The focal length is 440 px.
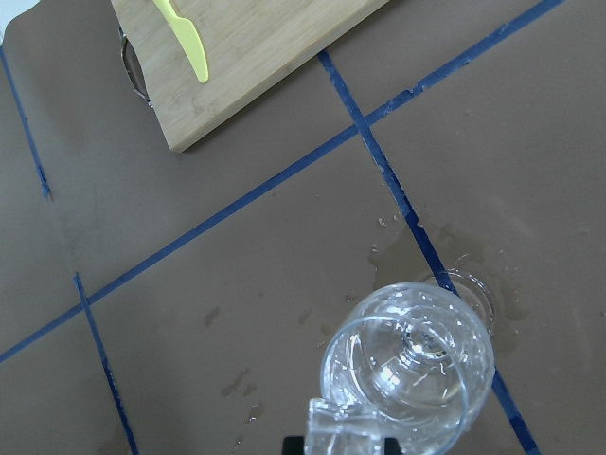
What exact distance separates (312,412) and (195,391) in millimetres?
329

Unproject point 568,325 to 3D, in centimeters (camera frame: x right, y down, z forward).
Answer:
(19.7, 7.4, 32.5)

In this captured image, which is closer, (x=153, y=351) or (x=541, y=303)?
(x=541, y=303)

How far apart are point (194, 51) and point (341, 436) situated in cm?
41.1

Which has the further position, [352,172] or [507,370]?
[352,172]

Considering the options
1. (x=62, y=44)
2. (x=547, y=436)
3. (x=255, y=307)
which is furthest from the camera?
(x=62, y=44)

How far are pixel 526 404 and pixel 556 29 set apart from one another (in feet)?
0.94

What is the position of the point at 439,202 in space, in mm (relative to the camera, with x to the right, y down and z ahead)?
(113, -20, 366)

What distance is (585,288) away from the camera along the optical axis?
0.32 m

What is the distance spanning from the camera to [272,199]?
435 mm

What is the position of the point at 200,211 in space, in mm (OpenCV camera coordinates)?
(-112, -15, 472)

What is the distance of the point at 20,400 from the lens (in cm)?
59.5

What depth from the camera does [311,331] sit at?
41.4 cm

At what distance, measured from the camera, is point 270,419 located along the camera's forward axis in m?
0.43

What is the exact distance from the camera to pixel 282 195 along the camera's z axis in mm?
429

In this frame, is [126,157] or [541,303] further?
[126,157]

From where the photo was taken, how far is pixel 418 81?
1.233 ft

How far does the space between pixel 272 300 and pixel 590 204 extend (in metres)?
0.28

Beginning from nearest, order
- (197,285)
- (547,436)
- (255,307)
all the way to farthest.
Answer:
(547,436), (255,307), (197,285)

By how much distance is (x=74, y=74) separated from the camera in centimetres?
55.9

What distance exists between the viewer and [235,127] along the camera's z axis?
0.45 metres

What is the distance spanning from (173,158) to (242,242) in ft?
0.42

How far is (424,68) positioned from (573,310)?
22.5cm
